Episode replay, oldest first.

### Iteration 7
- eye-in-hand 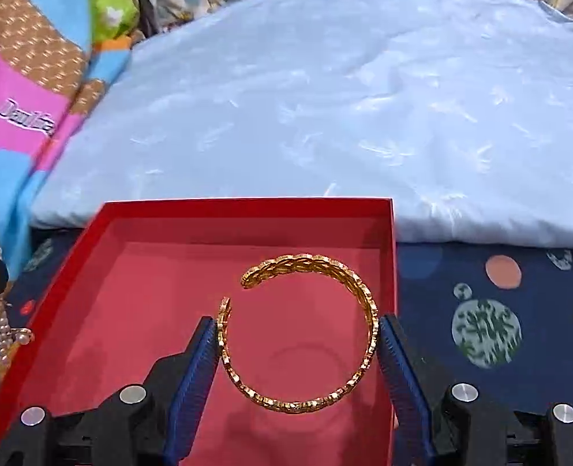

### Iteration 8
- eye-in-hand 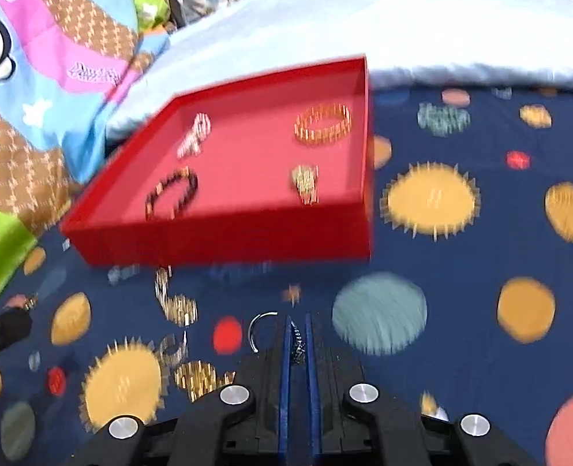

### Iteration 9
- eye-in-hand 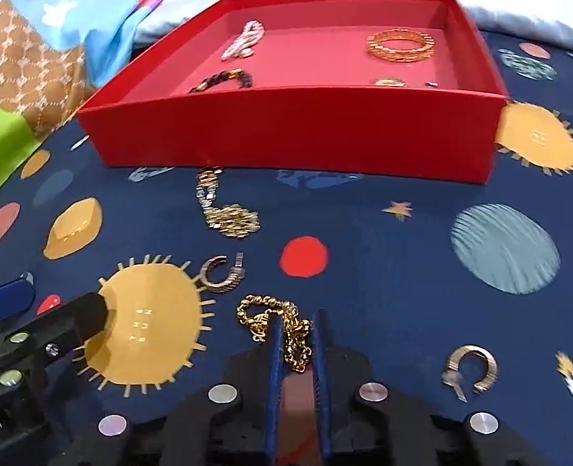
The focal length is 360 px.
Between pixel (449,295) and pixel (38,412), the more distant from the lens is pixel (449,295).
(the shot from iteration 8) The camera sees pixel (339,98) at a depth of 37.8 cm.
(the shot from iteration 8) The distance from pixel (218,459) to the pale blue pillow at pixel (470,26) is 57.2 cm.
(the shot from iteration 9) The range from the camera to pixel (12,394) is 6.7 cm.
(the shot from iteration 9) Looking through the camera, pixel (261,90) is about 15.1 cm away.
